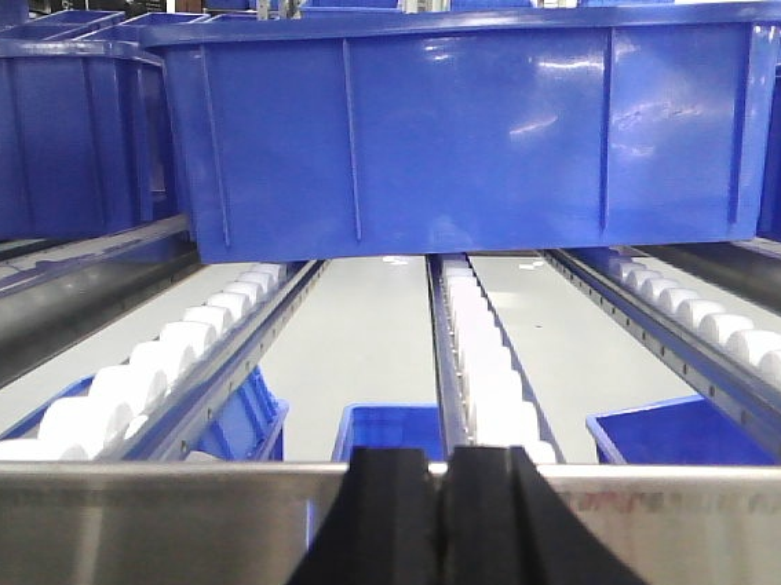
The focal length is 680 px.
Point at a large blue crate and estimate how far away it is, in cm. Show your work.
Pixel: (455, 131)
Endpoints: (183, 144), (768, 117)
Size in the image = √((768 - 183)² + (144 - 117)²) = 586 px
Actual size ≈ 42.9 cm
Distance = focal length × actual size / size in the image = 680 × 42.9 / 586 = 49.8 cm
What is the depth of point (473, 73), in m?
0.49
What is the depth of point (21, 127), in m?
0.60
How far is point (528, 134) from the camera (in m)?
0.51
